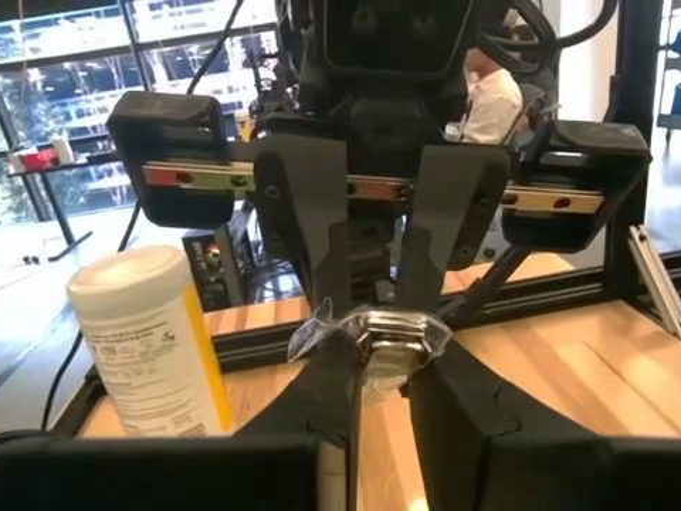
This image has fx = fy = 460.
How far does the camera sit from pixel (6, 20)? Roughly 387.1 cm.
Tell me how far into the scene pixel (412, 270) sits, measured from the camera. Roughly 14.2 cm.
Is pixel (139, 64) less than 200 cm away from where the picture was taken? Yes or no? no
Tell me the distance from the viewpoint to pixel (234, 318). About 75.2 cm.
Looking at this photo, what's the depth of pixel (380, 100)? Estimated at 16.1 cm.
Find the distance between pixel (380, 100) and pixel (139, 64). About 455.4 cm, straight-line.
